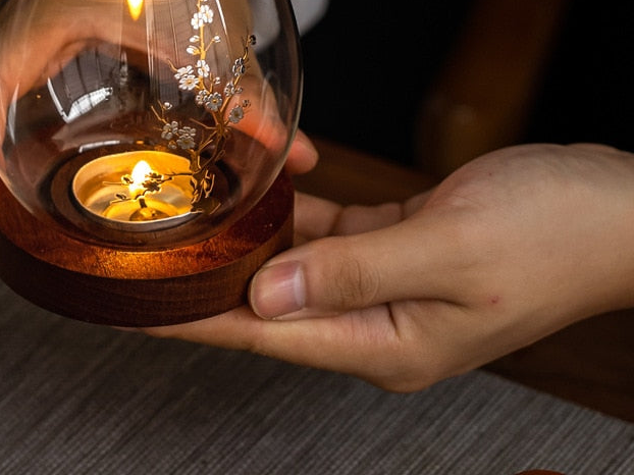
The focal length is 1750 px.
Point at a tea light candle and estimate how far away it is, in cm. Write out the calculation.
Location: (136, 188)
Edges: (72, 187), (192, 189)
Size in pixels = √((192 - 72)² + (189 - 187)²) = 120 px
Physical size ≈ 3.7 cm
Depth = focal length × physical size / size in pixels = 1750 × 3.7 / 120 = 54.0 cm
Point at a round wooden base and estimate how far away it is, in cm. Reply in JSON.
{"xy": [135, 272], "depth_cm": 52.3}
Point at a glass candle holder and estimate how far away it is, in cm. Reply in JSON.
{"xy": [137, 51], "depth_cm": 50.2}
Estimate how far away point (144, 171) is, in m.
0.538
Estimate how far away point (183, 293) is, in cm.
52.6
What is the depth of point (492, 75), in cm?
88.7
